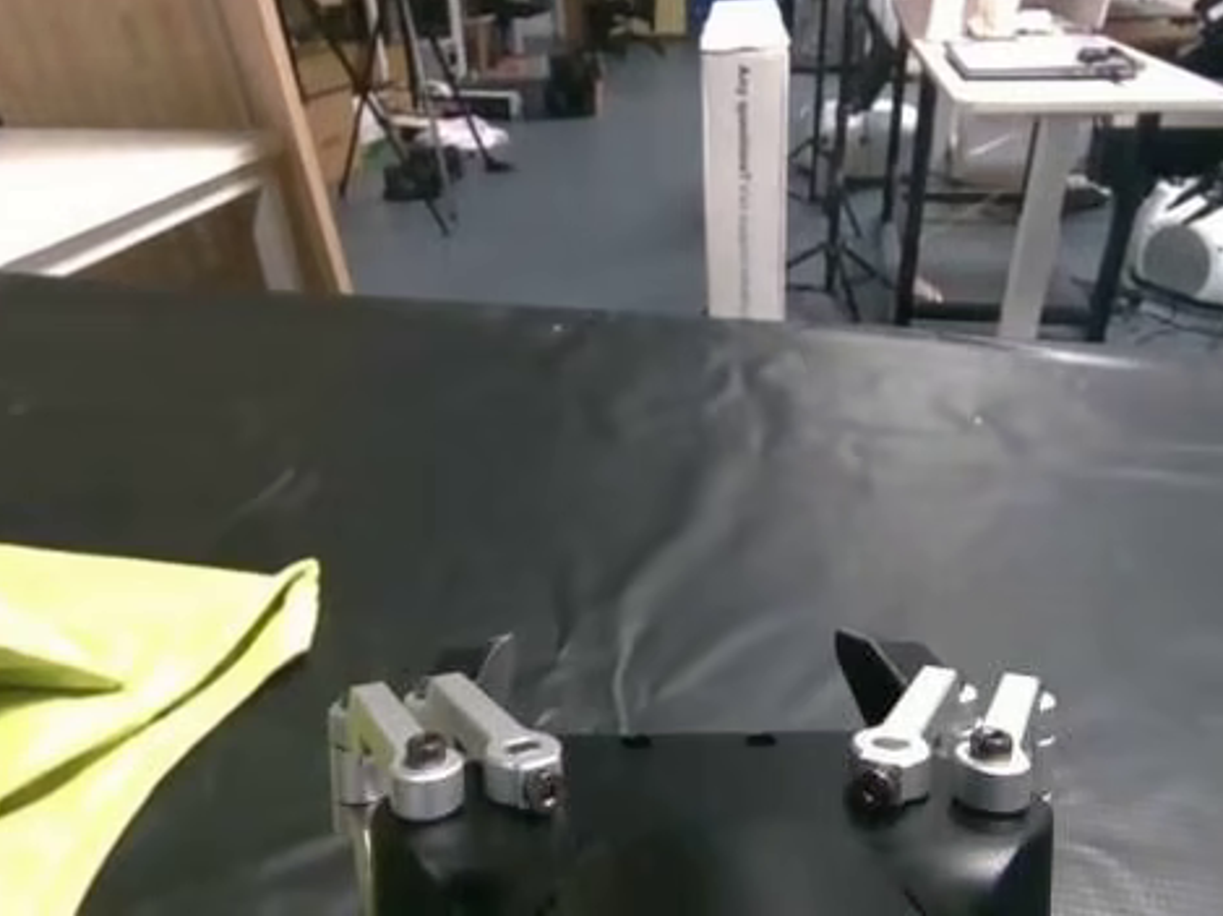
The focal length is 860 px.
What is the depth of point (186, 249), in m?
1.28
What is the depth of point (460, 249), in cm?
319.8
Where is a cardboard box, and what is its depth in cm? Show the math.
Location: (747, 40)
Edge pixels: (705, 159), (786, 159)
Apparent size = 786 - 705 = 81 px
Physical size ≈ 10.9 cm
Distance from the camera = focal length × physical size / apparent size = 860 × 10.9 / 81 = 115.7 cm
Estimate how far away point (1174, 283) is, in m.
2.45
